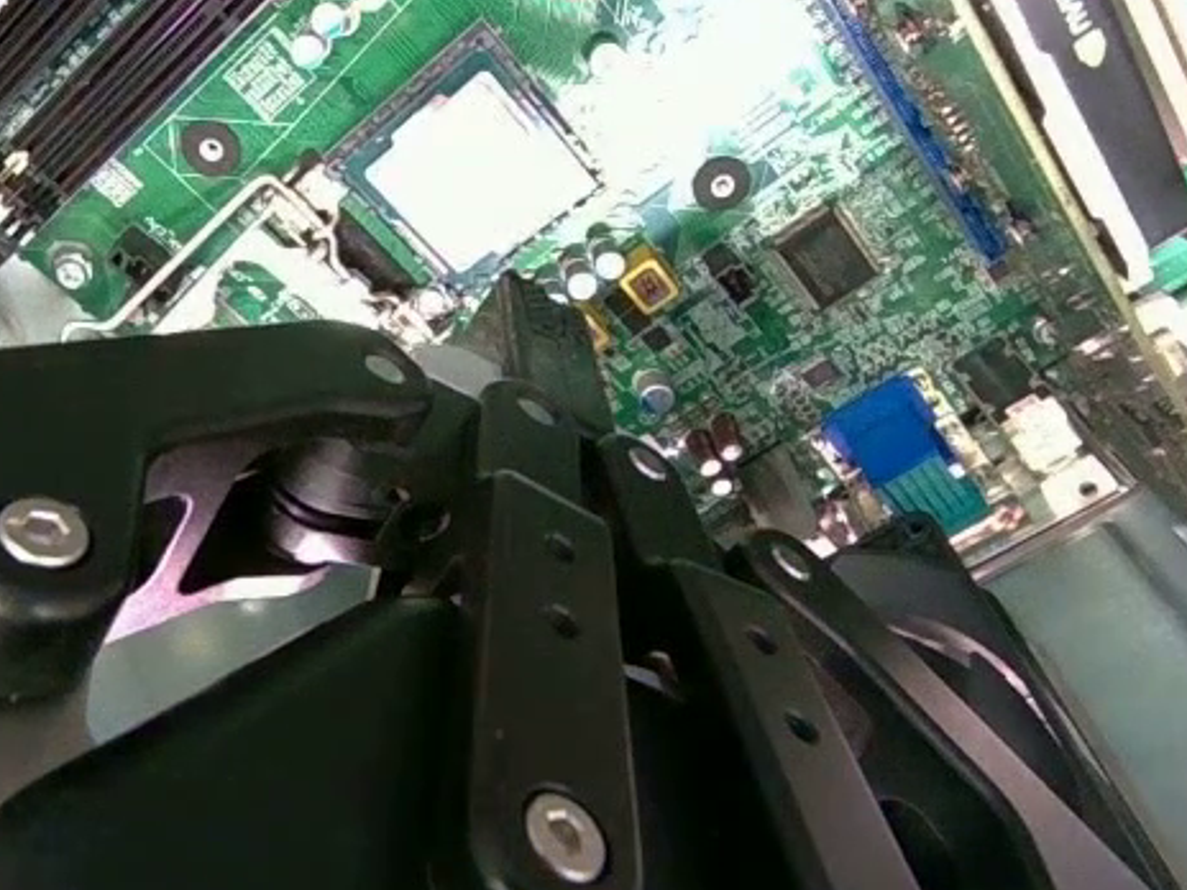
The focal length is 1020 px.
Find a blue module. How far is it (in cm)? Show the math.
Location: (881, 430)
Edge pixels: (860, 394), (947, 533)
Size in pixels = sqrt((947 - 860)^2 + (533 - 394)^2) = 164 px
Physical size ≈ 3.7 cm
Distance = focal length * physical size / size in pixels = 1020 * 3.7 / 164 = 23.0 cm
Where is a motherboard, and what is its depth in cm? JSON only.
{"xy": [251, 60], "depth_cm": 19.9}
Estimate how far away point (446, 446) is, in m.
0.116
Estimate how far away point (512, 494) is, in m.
0.096
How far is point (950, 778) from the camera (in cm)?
9.7
